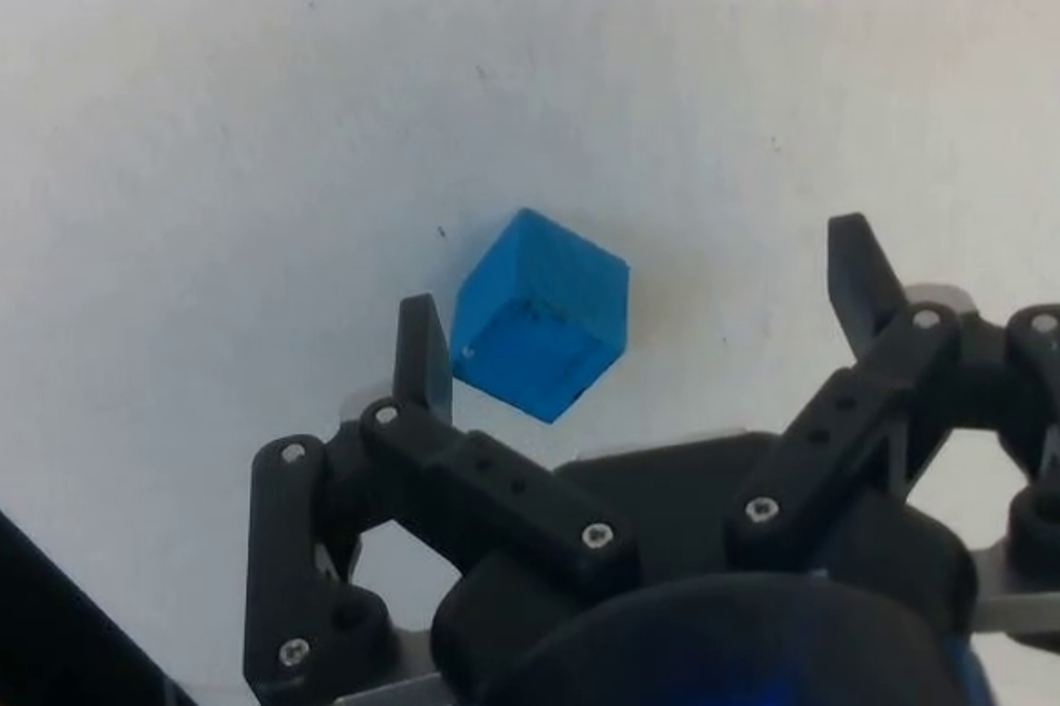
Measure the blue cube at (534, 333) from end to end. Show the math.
True size ≈ 6.9 cm
Edges: (500, 398), (585, 239)
Size in the image = √((585 - 500)² + (398 - 239)²) = 180 px
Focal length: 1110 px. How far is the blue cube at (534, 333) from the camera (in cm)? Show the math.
Distance from the camera = focal length · true size / size in the image = 1110 · 6.9 / 180 = 42.5 cm
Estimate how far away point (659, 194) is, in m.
0.408
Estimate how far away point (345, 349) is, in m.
0.480
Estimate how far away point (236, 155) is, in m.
0.411
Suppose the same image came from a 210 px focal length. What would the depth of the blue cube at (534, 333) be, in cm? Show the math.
Distance from the camera = focal length · true size / size in the image = 210 · 6.9 / 180 = 8.1 cm
